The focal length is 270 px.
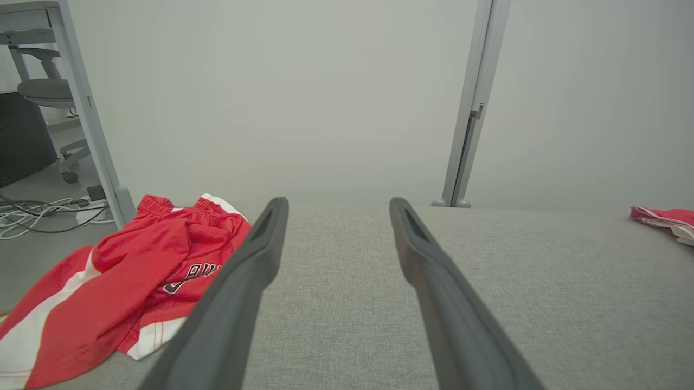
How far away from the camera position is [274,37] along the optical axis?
60.9 cm

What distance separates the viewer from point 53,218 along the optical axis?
1.080 meters

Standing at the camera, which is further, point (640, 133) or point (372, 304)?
point (640, 133)

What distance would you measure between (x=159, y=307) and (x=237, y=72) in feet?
1.895

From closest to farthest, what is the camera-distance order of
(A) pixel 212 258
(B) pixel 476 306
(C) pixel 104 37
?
(B) pixel 476 306 < (A) pixel 212 258 < (C) pixel 104 37

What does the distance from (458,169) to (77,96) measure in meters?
1.072

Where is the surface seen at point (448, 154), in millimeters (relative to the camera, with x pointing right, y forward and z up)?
(266, 705, 92)

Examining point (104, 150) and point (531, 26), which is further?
point (104, 150)

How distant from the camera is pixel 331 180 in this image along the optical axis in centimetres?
75.5

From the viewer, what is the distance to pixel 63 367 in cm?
18.9

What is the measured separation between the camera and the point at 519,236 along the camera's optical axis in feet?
1.209

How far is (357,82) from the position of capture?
0.641 meters

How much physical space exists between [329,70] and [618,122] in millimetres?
739

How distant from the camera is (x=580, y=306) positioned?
10.00 inches

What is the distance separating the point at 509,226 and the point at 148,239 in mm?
477

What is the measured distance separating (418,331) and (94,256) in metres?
0.342

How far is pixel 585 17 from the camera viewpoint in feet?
1.819

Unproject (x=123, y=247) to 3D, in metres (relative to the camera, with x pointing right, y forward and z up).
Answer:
(-0.256, 0.292, -0.066)

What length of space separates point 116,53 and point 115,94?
0.107m

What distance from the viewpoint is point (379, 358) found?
0.691ft

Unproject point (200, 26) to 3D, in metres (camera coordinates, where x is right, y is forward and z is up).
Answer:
(-0.348, 0.606, 0.384)

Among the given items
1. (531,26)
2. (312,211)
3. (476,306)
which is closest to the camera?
(476,306)

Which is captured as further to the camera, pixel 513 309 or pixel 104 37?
pixel 104 37
